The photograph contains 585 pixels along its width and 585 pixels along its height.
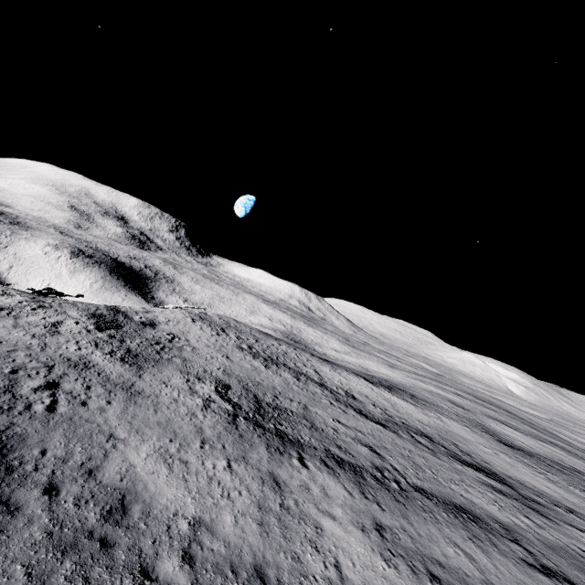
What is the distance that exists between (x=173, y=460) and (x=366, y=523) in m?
7.94

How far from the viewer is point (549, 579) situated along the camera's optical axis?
1216 cm

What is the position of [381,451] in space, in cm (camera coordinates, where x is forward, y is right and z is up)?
(2005, 611, -1087)

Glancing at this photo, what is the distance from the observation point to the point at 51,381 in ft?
44.6

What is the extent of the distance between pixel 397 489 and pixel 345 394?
18.3 metres

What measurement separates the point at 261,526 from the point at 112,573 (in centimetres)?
444

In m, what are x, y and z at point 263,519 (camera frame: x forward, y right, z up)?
(9.74, -0.96, -7.57)

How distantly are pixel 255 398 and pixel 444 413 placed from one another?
37565mm

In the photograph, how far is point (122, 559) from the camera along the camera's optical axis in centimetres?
681

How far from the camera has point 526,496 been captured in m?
22.1

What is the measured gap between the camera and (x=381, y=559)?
32.0 feet

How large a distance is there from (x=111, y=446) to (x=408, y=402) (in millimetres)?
41249

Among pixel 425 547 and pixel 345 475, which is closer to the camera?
pixel 425 547

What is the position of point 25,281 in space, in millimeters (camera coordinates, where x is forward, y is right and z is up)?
(78750, -71982, 3076)

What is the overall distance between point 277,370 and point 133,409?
19492 millimetres

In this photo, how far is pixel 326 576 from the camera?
8.48m

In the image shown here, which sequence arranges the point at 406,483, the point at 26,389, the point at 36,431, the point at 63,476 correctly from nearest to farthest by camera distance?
the point at 63,476 → the point at 36,431 → the point at 26,389 → the point at 406,483

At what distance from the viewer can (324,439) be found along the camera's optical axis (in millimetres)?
18344

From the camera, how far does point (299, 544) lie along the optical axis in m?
9.30

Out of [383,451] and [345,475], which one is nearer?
[345,475]

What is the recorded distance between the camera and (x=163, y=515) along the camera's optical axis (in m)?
8.48

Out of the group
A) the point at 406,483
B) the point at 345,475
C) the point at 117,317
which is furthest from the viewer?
the point at 117,317
